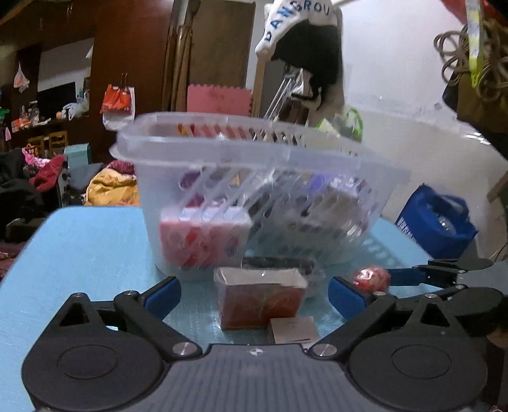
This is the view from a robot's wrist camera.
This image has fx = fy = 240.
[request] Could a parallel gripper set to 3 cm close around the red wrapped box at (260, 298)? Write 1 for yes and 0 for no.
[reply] 0
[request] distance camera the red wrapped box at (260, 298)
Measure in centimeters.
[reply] About 15.5 cm.
